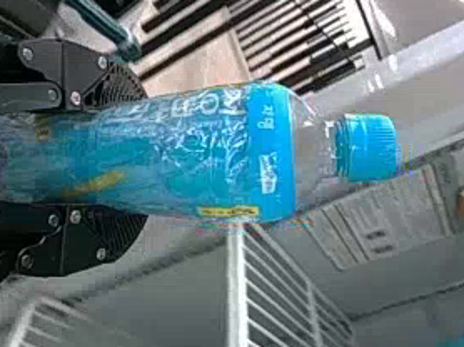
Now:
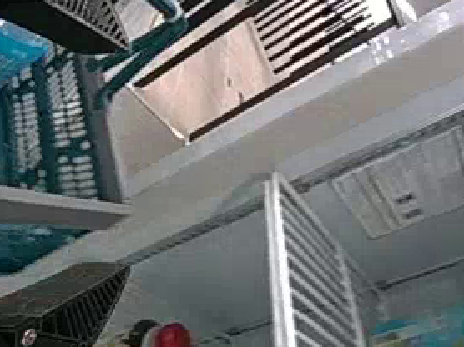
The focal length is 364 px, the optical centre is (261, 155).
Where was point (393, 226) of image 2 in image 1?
[362, 259]
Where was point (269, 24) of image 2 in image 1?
[251, 34]
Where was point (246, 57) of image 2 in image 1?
[226, 66]
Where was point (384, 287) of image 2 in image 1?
[355, 318]
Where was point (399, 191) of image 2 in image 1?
[369, 227]
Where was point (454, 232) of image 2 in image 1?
[425, 266]
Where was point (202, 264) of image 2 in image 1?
[164, 296]
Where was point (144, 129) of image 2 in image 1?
hidden
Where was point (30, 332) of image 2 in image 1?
on the gripper
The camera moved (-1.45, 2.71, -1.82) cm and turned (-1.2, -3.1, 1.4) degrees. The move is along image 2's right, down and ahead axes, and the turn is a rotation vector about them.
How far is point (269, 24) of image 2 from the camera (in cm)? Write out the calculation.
Same point in image 1: (251, 34)
Lens distortion: small
Without the rotation = (251, 34) rotated by (1.2, 3.1, -1.4) degrees = (268, 26)
Parallax in y = 26 - 24 = 2 px, too small to triangulate
Estimated depth ≈ 392.6 cm
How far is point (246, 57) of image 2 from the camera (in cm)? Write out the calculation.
Same point in image 1: (226, 66)
Lens distortion: small
Without the rotation = (226, 66) rotated by (1.2, 3.1, -1.4) degrees = (243, 59)
Parallax in x = 243 - 246 = -3 px, too small to triangulate
Estimated depth ≈ 287.1 cm
